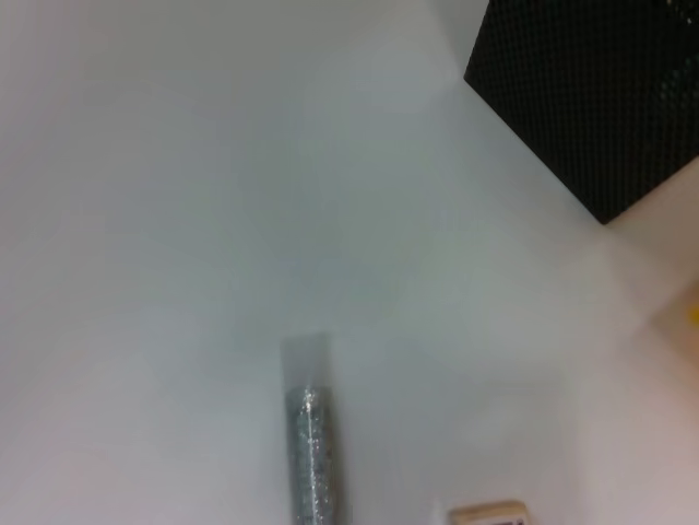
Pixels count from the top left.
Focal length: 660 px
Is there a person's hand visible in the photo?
No, there is no hand in view.
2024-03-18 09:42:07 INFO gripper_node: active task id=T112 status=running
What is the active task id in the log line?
T112
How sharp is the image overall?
Rather soft and blurry
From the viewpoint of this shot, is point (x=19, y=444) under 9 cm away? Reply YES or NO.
NO.
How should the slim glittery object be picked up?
Grip it gently across its narrow width, since it may be in a thin clear sleeve.
